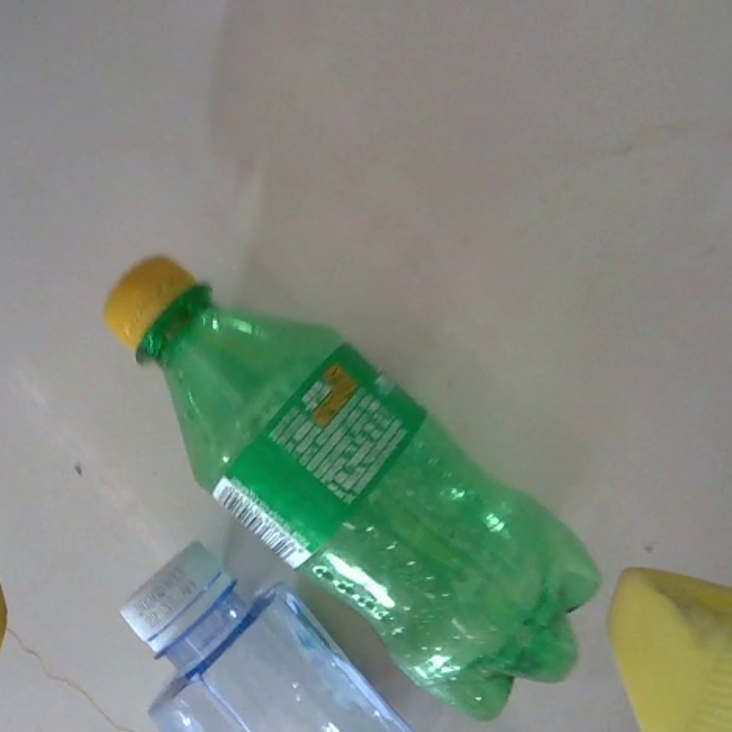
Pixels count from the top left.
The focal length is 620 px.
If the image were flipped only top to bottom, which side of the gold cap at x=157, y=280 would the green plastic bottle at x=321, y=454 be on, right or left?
right

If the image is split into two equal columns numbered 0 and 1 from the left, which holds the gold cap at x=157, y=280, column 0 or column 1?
column 0

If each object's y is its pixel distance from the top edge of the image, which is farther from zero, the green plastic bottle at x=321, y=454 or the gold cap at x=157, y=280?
the green plastic bottle

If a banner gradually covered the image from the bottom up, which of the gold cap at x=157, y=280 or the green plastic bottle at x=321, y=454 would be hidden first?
the green plastic bottle

